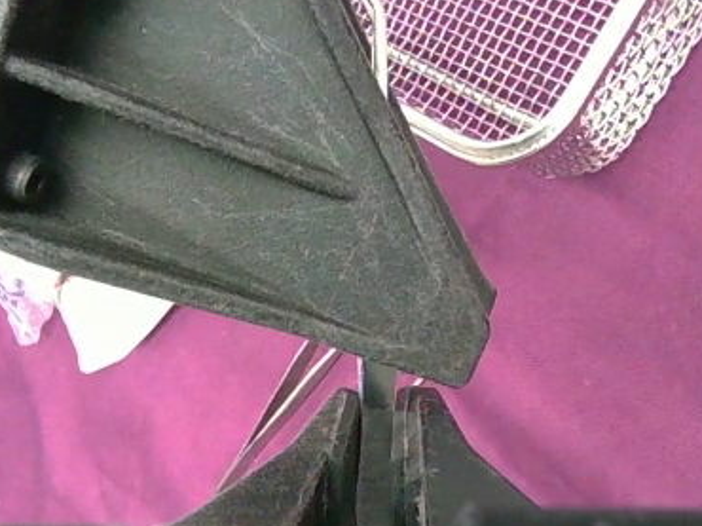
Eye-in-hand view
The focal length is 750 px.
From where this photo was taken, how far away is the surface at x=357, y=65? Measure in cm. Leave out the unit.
11.2
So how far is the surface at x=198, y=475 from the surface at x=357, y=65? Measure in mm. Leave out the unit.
272
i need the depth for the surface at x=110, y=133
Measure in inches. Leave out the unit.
4.4
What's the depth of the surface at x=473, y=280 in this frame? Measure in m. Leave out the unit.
0.120
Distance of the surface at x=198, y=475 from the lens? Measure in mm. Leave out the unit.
342
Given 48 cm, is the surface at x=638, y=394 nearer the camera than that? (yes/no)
yes
